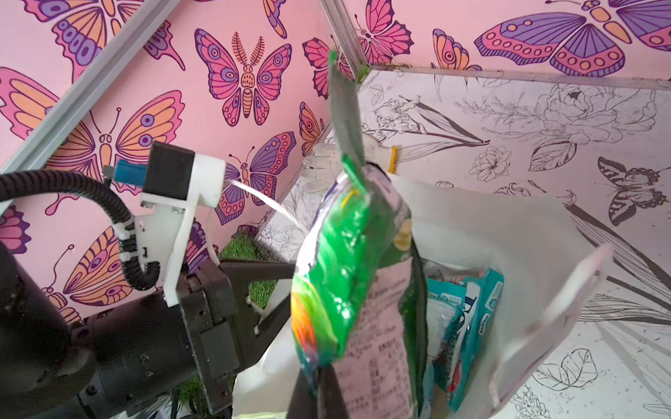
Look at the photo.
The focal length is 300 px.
the spot at x=616, y=52 distance from lens - 485 mm
the spot at x=372, y=418 or the spot at x=572, y=130 farther away - The spot at x=572, y=130
camera range to the spot at x=158, y=148 - 179 mm
estimated 3D distance, the spot at x=158, y=148 to the spot at x=423, y=133 - 517 mm
